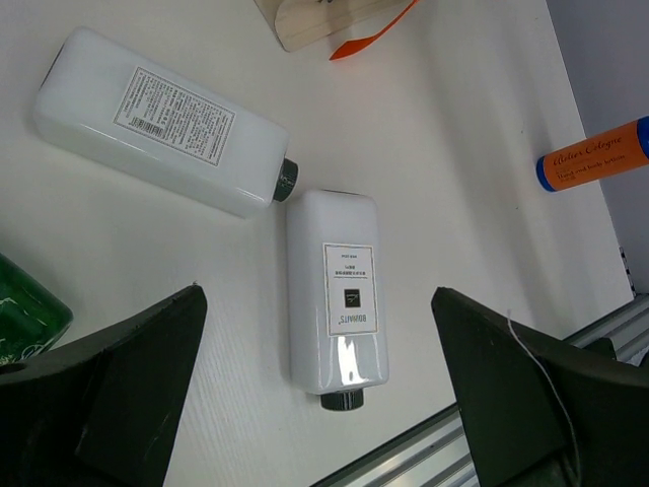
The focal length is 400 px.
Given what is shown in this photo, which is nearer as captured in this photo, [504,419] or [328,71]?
[504,419]

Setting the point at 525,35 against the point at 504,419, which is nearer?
the point at 504,419

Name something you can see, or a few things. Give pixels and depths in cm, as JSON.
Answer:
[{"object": "white bottle", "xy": [337, 284], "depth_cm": 31.8}]

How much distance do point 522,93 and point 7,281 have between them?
64.7 cm

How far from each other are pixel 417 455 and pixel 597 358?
1.137 ft

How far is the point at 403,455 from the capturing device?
0.37 m

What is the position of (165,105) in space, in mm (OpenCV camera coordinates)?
(-113, -100, 277)

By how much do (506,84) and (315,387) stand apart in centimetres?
51.1

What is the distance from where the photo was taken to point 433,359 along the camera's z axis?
1.349 ft

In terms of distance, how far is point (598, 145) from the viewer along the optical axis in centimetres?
49.9

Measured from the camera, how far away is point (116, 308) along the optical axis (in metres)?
0.28

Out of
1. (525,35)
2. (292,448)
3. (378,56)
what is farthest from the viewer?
(525,35)

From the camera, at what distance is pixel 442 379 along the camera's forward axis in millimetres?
412

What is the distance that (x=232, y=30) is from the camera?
364mm

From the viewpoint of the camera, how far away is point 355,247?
0.33 metres

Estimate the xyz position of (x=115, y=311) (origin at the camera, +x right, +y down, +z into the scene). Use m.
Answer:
(-0.149, 0.046, 0.278)

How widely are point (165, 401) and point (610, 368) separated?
0.11 m

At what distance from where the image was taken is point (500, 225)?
50.4 centimetres
